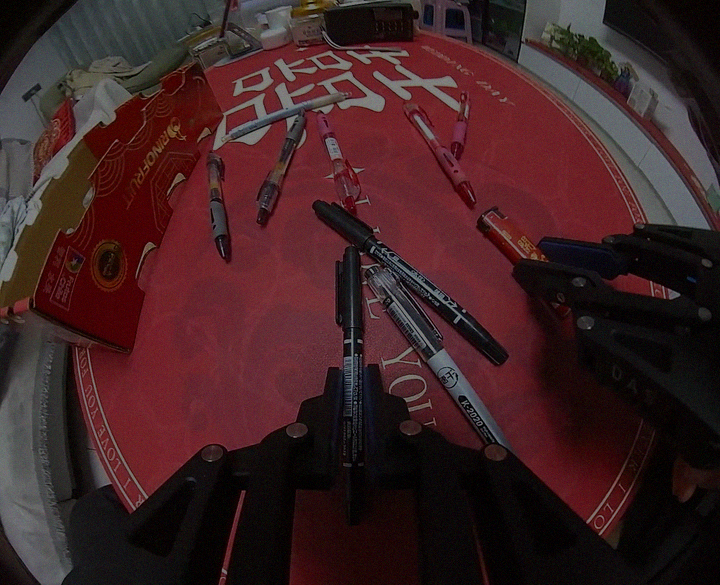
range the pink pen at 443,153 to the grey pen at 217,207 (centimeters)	16.5
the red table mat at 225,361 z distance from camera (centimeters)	13.8
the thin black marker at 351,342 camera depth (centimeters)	12.8
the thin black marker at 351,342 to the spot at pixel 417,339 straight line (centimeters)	3.1
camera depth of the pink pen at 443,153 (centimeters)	16.6
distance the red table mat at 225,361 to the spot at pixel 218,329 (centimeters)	2.0
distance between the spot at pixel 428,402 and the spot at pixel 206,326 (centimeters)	12.9
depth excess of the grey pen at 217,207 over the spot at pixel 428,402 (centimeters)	5.0
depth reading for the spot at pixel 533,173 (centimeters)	16.7
